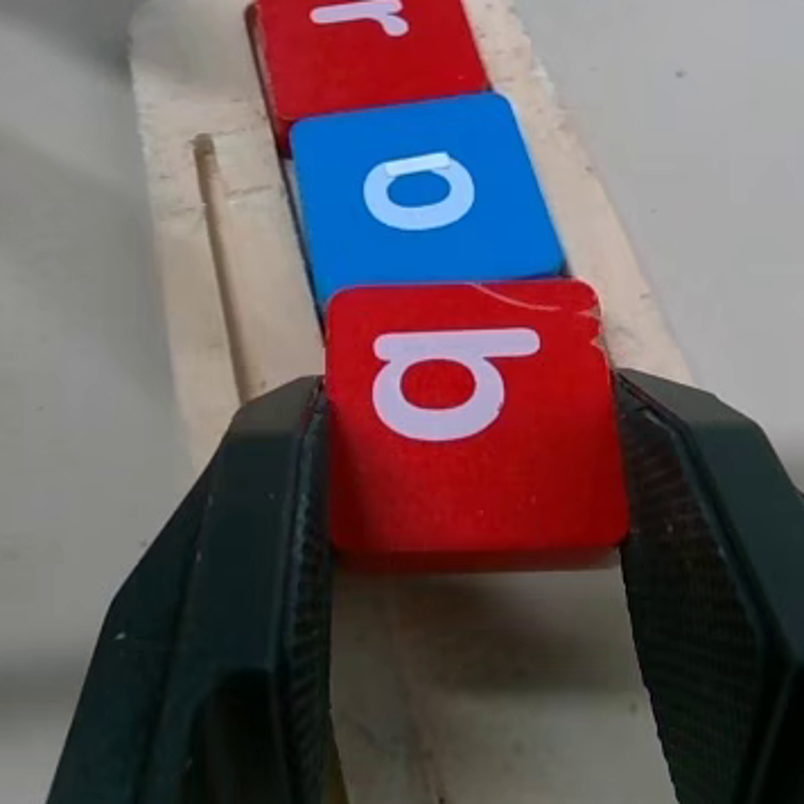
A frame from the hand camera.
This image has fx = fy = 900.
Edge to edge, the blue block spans 3 cm.
